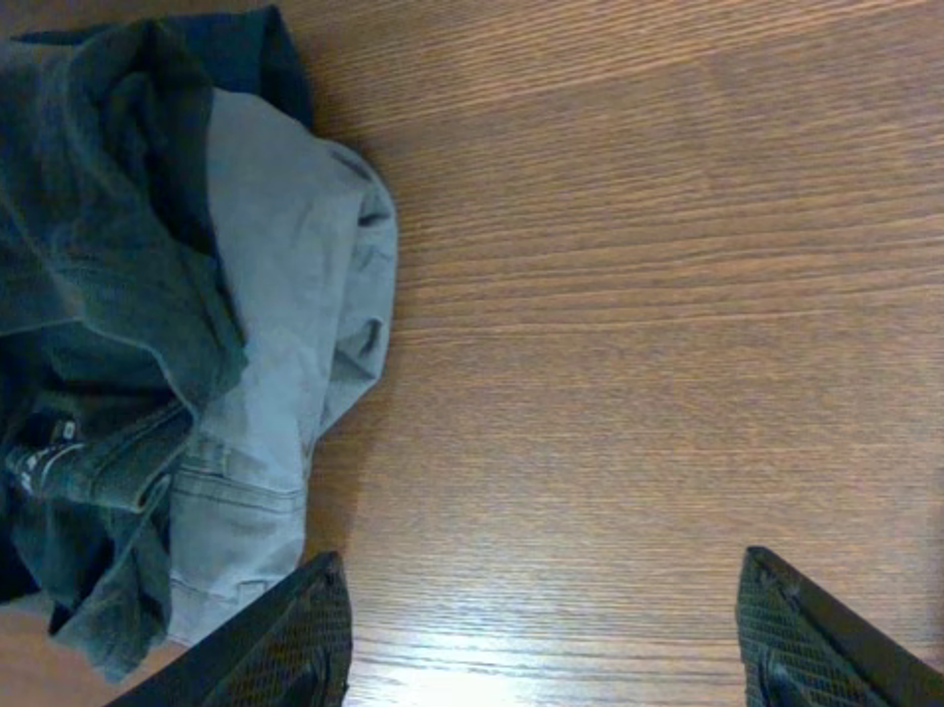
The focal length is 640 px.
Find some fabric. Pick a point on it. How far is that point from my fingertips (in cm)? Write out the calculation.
Where the fingertips would meet: pixel (542, 583), depth ≈ 9.5 cm
Fabric: pixel (83, 358), depth ≈ 24.4 cm
Forward = object depth - fingertip depth = 24.4 - 9.5 = 14.9 cm
Right of the fingertips ≈ -17.7 cm
Down from the fingertips ≈ -3.3 cm
Total distance = sqrt(forward^2 + right^2 + down^2) = sqrt(14.9^2 + (-17.7)^2 + (-3.3)^2) = 23.4 cm
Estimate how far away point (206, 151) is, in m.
0.25
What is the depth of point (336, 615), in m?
0.09
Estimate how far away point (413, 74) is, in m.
0.29
